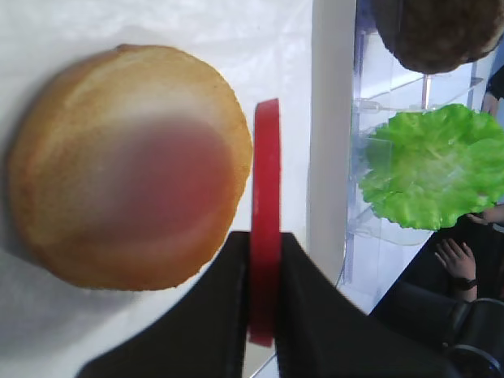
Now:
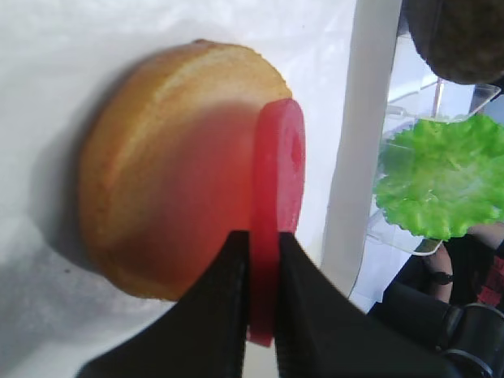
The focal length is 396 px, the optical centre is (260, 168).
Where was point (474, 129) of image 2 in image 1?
[449, 117]
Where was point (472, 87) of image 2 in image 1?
[465, 82]
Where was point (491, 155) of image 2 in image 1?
[468, 142]
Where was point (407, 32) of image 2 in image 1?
[375, 30]
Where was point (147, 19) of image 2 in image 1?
[91, 26]
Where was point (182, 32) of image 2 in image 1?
[128, 36]
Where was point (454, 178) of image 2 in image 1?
[435, 168]
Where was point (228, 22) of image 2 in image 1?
[175, 26]
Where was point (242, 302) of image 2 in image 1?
on the gripper
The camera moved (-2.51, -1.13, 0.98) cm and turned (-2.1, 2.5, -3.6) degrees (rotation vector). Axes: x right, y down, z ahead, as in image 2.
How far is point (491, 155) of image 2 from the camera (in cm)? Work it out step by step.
In image 1: (468, 142)
Lens distortion: small
Corrected for the turn = (468, 142) rotated by (2.1, -2.5, 3.6) degrees = (449, 140)
Parallax in x = 449 − 491 = -42 px
Pixels from centre = 449 − 260 = 189 px
Depth = (focal length × move right − pixels from centre × move ahead) / parallax = (396 × (-2.51) − 189 × 0.98) / (-42) = (-993.96 − 185.22) / (-42) = -1179.18 / (-42) = 28.1 cm
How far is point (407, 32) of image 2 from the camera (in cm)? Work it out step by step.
In image 1: (375, 30)
Lens distortion: small
Corrected for the turn = (375, 30) rotated by (2.1, -2.5, 3.6) degrees = (367, 22)
Parallax in x = 367 − 407 = -40 px
Pixels from centre = 367 − 260 = 107 px
Depth = (focal length × move right − pixels from centre × move ahead) / parallax = (396 × (-2.51) − 107 × 0.98) / (-40) = (-993.96 − 104.86) / (-40) = -1098.82 / (-40) = 27.5 cm
